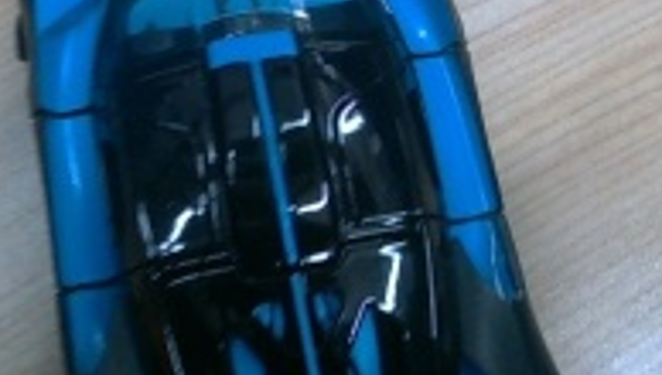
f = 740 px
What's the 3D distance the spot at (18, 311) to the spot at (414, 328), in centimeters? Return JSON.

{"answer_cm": 6.6}

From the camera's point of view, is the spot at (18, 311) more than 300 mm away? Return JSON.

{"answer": false}

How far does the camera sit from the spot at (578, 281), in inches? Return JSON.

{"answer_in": 5.0}

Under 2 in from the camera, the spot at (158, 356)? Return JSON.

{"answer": false}

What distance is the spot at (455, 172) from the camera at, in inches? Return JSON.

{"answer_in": 4.1}

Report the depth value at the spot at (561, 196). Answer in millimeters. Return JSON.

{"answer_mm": 130}

